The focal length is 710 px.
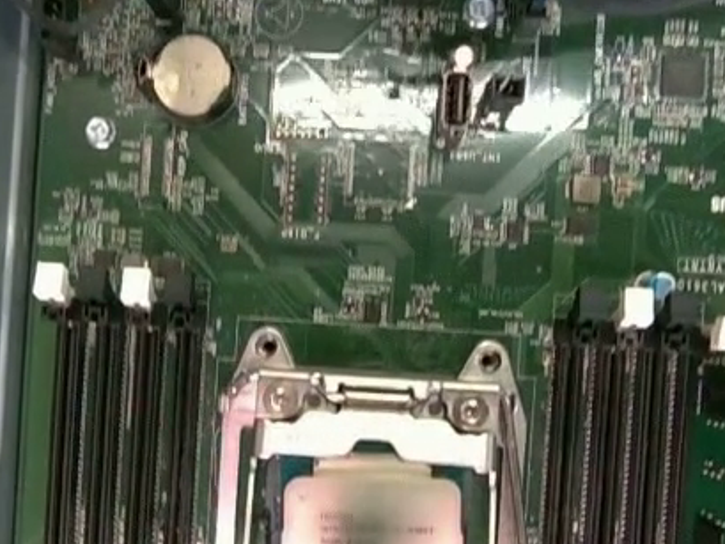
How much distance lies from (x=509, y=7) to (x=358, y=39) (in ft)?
0.126

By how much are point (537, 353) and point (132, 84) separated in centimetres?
12.4

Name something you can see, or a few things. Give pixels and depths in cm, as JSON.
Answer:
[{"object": "cpu cover", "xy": [367, 406], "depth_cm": 16.9}]

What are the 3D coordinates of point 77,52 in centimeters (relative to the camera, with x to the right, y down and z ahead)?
(-7.4, -5.7, 18.3)

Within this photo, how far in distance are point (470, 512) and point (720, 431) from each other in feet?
0.194

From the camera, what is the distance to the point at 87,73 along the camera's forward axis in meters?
0.182

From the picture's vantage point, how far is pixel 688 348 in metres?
0.171

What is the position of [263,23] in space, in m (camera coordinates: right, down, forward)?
(-0.026, -0.063, 0.184)

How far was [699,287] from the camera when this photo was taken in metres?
0.180

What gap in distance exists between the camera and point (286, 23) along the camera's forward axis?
0.605 ft

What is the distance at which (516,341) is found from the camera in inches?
6.99

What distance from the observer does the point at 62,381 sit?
17.1 centimetres

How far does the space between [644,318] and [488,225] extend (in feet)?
0.142

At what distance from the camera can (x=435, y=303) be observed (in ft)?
0.584

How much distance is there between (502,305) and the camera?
0.585 feet
